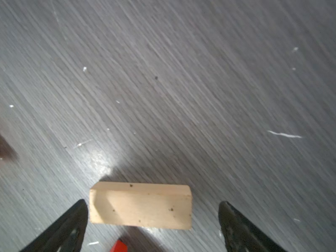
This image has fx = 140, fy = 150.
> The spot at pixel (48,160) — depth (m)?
Approximately 0.114 meters.
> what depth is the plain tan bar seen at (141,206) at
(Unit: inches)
About 3.9 inches from the camera.
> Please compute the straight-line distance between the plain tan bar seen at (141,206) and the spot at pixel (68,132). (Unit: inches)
Around 3.2 inches.
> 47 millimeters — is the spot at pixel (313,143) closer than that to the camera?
No
